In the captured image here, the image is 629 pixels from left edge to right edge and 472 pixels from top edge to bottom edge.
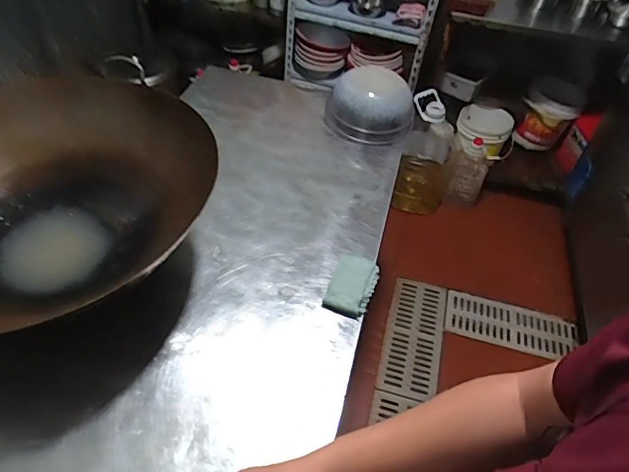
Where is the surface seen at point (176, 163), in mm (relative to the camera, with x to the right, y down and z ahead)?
(-249, -130, 854)

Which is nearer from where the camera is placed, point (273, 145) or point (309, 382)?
point (309, 382)

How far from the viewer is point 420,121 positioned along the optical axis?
1.873 meters

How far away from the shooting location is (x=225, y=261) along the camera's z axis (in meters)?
0.883

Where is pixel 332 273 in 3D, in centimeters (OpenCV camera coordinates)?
(3.3, 6.9, 87.0)

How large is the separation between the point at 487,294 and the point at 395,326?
524mm

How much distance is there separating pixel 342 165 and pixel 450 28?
867 mm

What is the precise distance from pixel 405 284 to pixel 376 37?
98.2cm

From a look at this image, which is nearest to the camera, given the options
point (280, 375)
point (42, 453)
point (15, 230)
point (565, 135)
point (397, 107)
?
point (42, 453)

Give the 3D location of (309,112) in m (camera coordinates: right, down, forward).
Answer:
(-0.015, -0.329, 1.267)

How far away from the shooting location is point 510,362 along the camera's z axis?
1670 millimetres

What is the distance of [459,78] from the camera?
1948 mm

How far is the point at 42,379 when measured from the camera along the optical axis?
0.688m

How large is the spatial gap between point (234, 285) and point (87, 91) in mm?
492

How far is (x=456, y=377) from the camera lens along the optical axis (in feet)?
5.408

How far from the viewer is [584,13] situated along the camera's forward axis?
4.478 feet

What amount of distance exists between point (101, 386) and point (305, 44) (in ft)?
5.882

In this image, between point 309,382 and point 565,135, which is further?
point 565,135

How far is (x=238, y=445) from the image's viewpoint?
0.669 metres

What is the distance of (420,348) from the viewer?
168.7 cm

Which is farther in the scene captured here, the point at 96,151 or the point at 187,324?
the point at 96,151

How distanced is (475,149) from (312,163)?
41.36 inches

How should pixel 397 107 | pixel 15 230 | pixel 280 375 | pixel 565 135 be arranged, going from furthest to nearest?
pixel 565 135 → pixel 397 107 → pixel 15 230 → pixel 280 375
